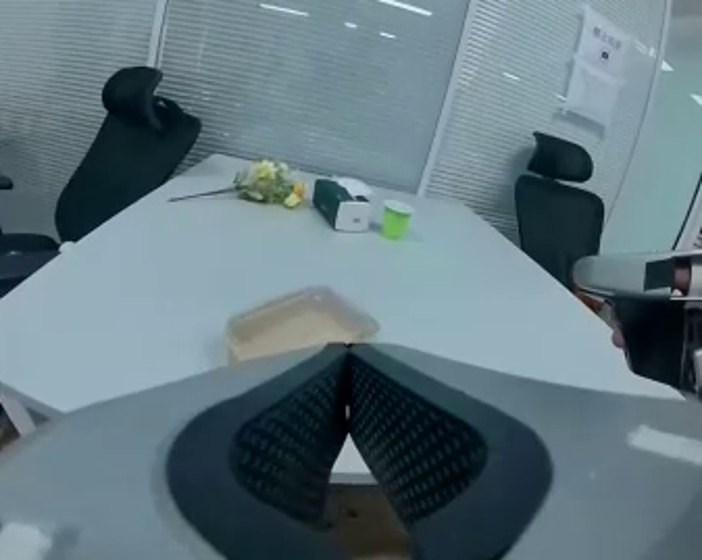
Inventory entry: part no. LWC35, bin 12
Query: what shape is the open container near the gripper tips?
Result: It's a shallow rectangle with rounded corners.
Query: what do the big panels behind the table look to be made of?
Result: glass, with blinds
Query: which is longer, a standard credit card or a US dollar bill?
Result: A US dollar bill is longer than a standard credit card.
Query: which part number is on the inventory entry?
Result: LWC35
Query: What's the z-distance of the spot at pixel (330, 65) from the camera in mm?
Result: 882 millimetres.
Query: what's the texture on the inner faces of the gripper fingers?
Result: rows of small raised bumps
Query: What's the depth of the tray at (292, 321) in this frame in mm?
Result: 364 millimetres.
